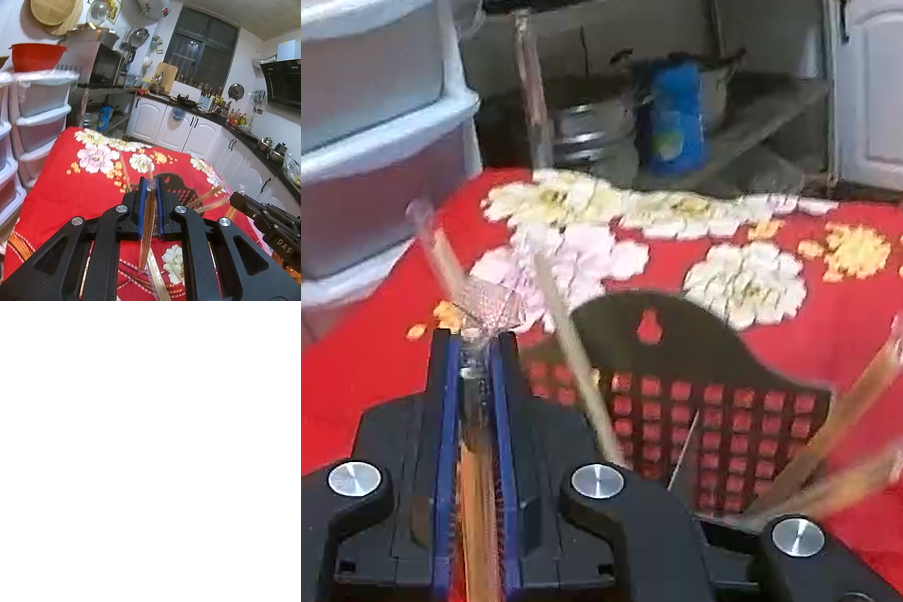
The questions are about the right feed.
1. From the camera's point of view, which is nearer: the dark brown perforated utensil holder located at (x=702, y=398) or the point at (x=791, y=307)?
The dark brown perforated utensil holder located at (x=702, y=398).
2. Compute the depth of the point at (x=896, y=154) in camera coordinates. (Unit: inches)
68.0 inches.
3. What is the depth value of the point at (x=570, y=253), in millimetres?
625 millimetres.
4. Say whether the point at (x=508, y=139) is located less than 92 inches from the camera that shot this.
Yes.
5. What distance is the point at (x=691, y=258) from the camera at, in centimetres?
59.2 centimetres.
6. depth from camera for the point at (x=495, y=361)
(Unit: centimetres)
11.3 centimetres.
